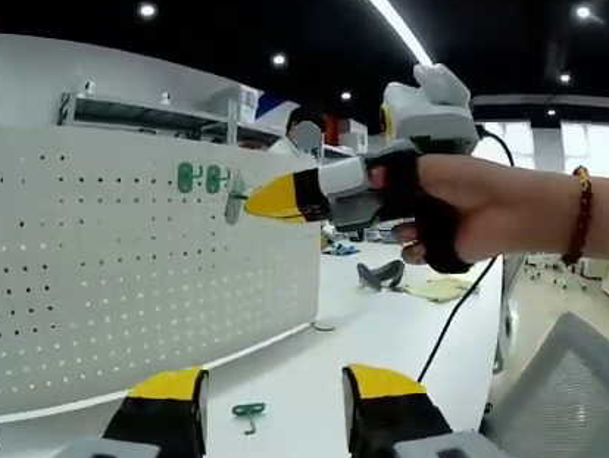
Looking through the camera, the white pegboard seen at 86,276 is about thirty-one centimetres away.
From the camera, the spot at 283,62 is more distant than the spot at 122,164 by three hundred forty-four centimetres.
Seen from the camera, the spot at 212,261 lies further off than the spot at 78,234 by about seventeen centimetres.
